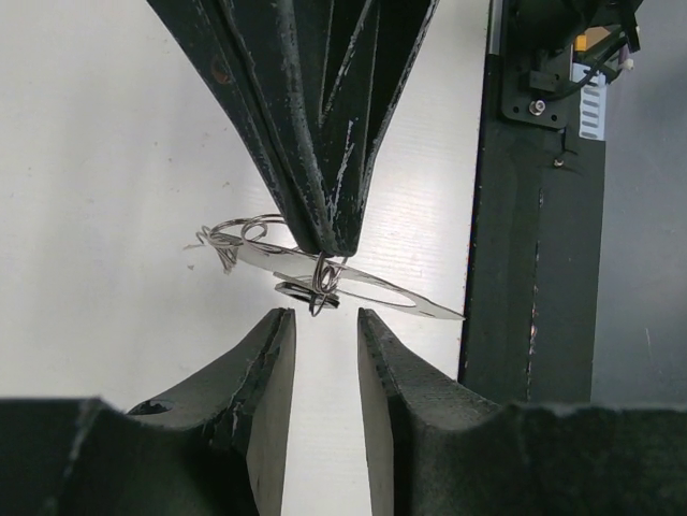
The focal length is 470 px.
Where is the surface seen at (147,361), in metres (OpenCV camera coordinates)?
(-0.151, 0.080, 0.353)

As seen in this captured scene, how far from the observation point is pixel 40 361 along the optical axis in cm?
33.6

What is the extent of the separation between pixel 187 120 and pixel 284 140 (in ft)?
0.978

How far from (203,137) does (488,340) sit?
0.300m

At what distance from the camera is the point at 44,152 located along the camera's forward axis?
0.347m

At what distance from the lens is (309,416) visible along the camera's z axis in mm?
378

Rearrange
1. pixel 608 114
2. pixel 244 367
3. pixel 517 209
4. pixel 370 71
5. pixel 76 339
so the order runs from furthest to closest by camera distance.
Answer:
pixel 608 114 → pixel 517 209 → pixel 76 339 → pixel 370 71 → pixel 244 367

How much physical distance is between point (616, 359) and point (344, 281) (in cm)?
27.6

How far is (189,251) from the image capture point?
366mm

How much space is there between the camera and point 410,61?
0.417ft

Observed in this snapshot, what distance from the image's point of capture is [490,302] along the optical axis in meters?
0.420

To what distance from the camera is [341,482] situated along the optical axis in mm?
381

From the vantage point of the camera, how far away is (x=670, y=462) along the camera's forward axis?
32 millimetres

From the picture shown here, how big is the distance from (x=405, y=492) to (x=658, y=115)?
54.9cm

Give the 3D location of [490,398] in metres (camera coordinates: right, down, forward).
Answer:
(0.129, 0.124, 0.414)

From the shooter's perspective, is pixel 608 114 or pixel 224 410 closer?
pixel 224 410

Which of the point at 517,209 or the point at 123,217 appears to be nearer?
the point at 123,217
